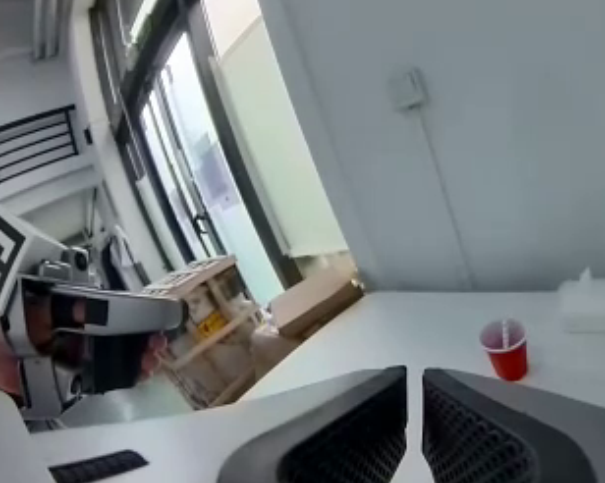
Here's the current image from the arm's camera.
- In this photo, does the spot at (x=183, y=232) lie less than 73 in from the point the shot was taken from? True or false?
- False
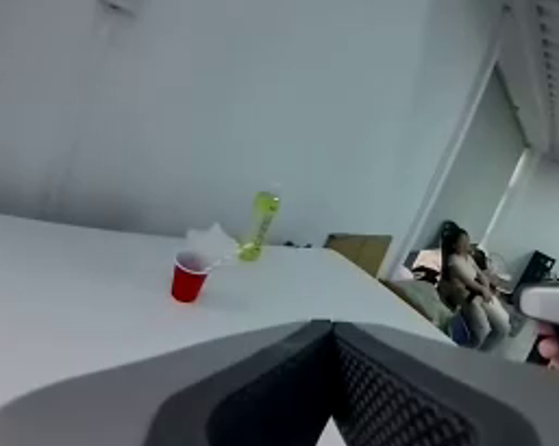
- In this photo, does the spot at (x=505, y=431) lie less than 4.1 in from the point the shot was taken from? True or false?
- True
